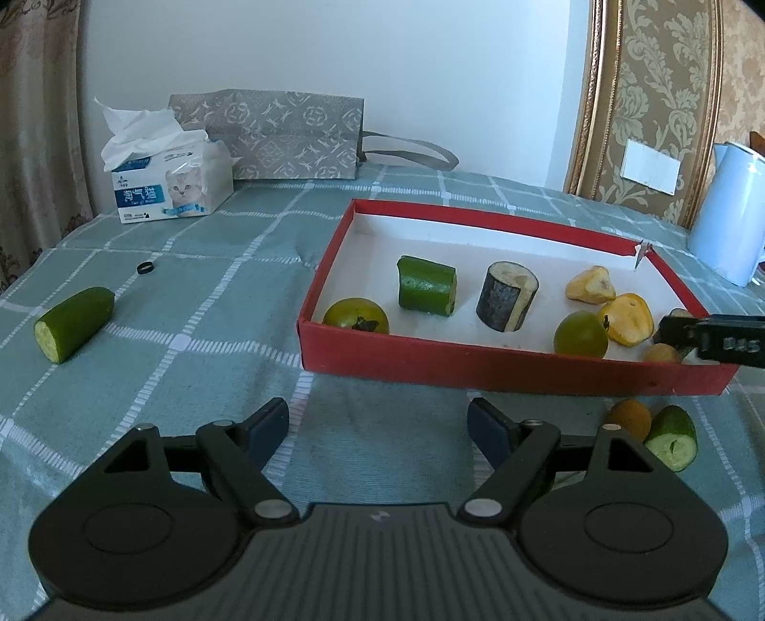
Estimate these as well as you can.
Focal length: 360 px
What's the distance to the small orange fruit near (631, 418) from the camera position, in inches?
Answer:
5.8 in or so.
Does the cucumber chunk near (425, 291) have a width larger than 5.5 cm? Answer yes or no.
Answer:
No.
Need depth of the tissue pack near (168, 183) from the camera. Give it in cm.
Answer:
The camera is 32.9 cm from the tissue pack near (168, 183).
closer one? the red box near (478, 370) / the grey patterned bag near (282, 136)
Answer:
The nearer one is the red box.
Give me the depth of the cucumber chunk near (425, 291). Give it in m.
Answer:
I'd say 0.221 m.
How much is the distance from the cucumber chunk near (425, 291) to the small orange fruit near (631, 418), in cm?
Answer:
Approximately 14.4 cm.
